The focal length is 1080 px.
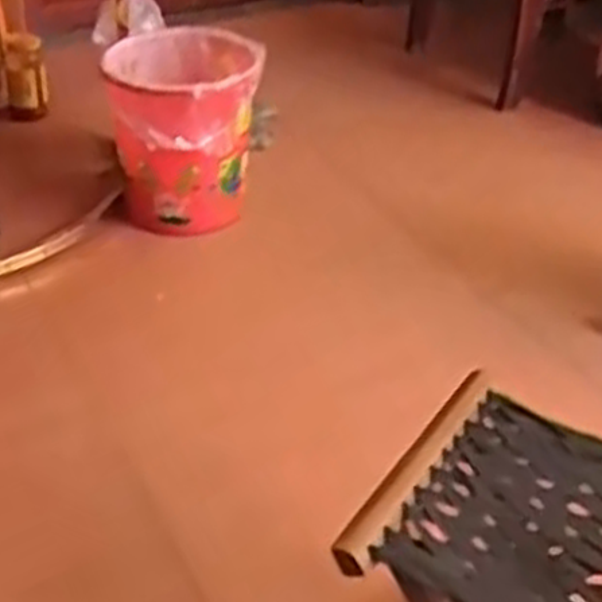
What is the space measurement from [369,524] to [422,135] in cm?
124.0

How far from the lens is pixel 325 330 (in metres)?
1.456

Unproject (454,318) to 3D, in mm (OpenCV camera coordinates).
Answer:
(201, 23, 1440)

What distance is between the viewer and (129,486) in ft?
4.009

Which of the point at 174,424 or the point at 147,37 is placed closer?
the point at 174,424

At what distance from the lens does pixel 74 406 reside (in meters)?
1.325

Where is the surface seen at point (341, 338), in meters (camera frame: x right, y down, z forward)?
(0.053, 0.050, 1.445)

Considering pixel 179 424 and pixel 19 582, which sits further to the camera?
pixel 179 424

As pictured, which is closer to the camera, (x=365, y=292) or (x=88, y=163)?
(x=365, y=292)

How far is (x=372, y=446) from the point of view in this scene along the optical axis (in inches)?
50.74

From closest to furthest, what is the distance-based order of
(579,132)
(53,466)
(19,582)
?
(19,582) < (53,466) < (579,132)

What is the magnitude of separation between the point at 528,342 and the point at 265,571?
1.631 feet

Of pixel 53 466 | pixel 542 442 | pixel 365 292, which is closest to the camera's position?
pixel 542 442

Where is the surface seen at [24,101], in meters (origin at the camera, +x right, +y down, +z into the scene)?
(-0.498, -0.360, 1.913)

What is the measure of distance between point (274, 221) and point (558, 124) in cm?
65.8

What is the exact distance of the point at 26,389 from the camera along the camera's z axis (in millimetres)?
1339

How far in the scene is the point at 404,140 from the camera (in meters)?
1.947

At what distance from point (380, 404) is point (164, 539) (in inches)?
13.35

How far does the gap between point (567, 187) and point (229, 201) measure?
547 millimetres

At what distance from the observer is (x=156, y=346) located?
144.2 cm

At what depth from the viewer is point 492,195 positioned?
177.0 centimetres

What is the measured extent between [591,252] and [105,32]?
85.2 cm

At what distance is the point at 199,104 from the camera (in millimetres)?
1509
